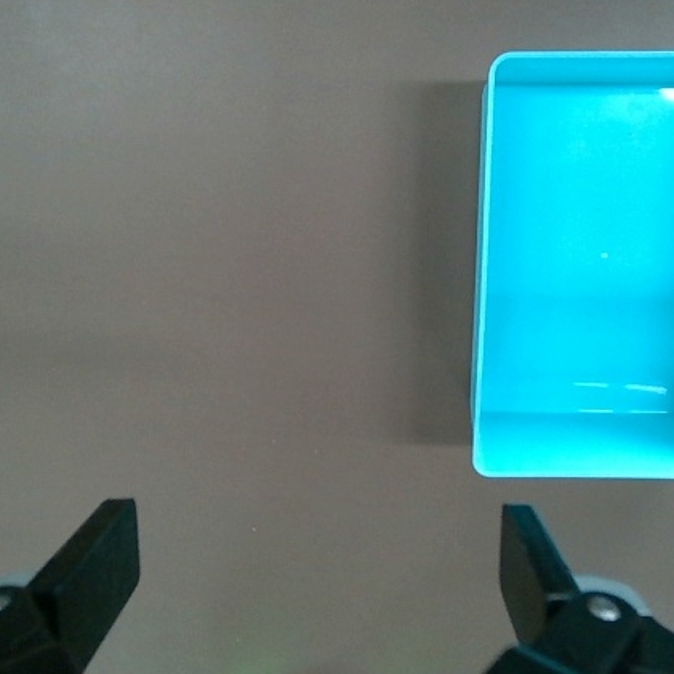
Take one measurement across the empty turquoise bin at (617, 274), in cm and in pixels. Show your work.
Actual size ≈ 31.8 cm
Edges: (651, 477), (668, 52)
Apparent size = √((668 - 651)² + (477 - 52)²) = 425 px
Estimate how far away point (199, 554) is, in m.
0.641
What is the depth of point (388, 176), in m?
0.540
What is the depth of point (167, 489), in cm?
62.4
